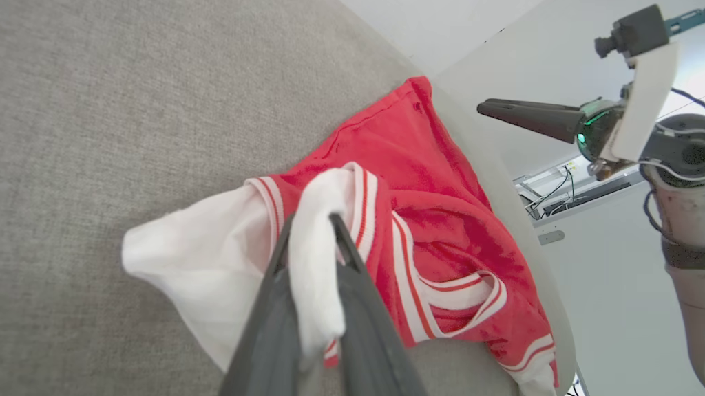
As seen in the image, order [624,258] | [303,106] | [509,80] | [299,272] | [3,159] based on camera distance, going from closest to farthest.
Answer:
[299,272]
[3,159]
[303,106]
[509,80]
[624,258]

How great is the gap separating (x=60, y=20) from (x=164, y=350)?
14.4 cm

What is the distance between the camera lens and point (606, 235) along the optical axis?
135.9cm

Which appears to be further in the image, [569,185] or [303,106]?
[569,185]

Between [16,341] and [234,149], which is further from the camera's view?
[234,149]

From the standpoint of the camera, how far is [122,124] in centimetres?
13.0

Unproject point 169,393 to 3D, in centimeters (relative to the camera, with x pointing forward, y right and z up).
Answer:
(12.1, -6.7, -7.2)

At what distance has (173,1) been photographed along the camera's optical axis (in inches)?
6.82

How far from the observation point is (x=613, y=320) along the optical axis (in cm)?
127.4

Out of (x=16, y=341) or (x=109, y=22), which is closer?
(x=16, y=341)

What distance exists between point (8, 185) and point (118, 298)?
52 millimetres

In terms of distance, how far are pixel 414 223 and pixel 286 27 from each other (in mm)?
173

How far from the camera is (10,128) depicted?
10.2cm

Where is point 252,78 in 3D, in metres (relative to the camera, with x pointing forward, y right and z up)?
(0.194, -0.060, 0.072)

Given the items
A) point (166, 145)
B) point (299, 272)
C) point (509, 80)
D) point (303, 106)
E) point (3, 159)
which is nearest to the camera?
point (299, 272)

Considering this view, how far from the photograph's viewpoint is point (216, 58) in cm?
17.9

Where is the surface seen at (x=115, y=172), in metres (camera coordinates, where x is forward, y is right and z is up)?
(0.123, -0.093, 0.009)

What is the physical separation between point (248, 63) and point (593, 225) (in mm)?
1567

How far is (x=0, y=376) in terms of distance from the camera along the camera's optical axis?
8.7 centimetres

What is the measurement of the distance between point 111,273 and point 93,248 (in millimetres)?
11

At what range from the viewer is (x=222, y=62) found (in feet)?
0.594

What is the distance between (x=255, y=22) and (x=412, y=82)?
0.191 m

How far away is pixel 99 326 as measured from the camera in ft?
0.355
